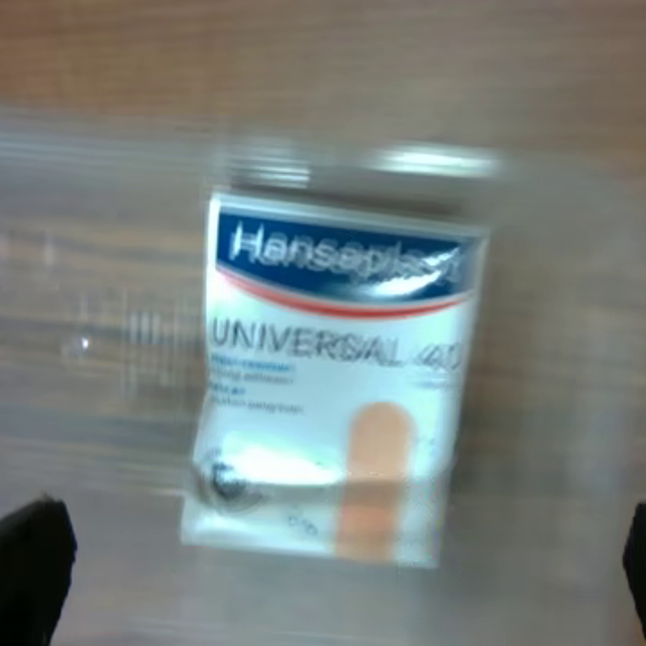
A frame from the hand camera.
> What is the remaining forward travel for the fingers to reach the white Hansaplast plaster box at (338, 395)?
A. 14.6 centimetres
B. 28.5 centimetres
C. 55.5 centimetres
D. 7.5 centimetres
D
